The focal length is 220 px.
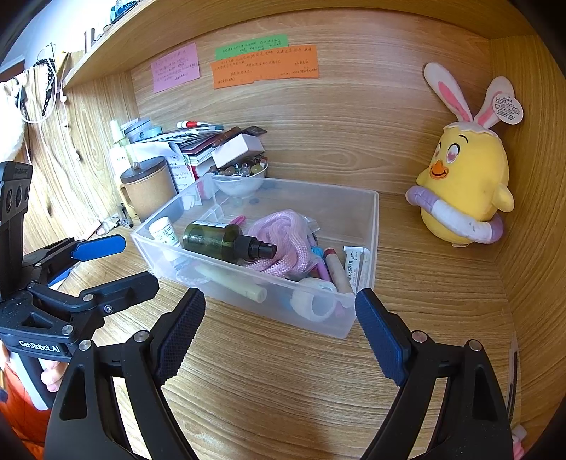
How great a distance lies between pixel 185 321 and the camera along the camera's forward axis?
0.086 m

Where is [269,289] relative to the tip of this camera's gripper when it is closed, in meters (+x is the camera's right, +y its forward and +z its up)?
(-0.008, 0.037, -0.005)

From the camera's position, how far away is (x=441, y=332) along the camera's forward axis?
163 millimetres

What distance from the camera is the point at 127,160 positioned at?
0.323m

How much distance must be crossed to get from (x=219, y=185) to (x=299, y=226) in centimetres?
15.6

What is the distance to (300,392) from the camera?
14.8 centimetres

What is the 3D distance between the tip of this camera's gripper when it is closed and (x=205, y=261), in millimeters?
81

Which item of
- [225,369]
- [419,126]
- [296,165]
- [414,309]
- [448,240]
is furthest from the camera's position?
[296,165]

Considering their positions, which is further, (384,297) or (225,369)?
(384,297)

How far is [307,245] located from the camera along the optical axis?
21.4 centimetres

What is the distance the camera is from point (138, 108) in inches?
16.54

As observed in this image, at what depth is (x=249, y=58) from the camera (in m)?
0.296

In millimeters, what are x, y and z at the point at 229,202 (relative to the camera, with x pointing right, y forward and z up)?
(-79, 343, 52)

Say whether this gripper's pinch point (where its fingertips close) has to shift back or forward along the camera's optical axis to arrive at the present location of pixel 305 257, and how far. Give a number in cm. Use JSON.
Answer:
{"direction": "forward", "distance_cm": 7.2}

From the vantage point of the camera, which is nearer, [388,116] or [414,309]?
[414,309]

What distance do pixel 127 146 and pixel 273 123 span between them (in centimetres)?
28.3

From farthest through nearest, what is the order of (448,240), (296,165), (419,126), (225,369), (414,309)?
(296,165) > (419,126) > (448,240) > (414,309) > (225,369)

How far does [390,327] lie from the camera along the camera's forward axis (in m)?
0.075

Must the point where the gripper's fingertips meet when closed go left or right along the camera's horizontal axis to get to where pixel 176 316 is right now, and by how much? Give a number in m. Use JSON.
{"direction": "left", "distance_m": 0.045}

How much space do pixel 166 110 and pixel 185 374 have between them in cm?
52.9

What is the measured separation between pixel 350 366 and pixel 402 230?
0.218 m

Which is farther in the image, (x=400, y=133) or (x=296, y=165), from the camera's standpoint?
(x=296, y=165)

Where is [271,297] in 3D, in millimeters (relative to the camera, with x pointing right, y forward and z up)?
(-6, 174, -51)

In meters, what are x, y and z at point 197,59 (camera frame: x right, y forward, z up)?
(-0.164, 0.314, 0.356)

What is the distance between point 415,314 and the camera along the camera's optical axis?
0.187m

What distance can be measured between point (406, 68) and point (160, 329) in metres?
0.422

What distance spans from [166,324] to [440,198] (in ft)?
0.955
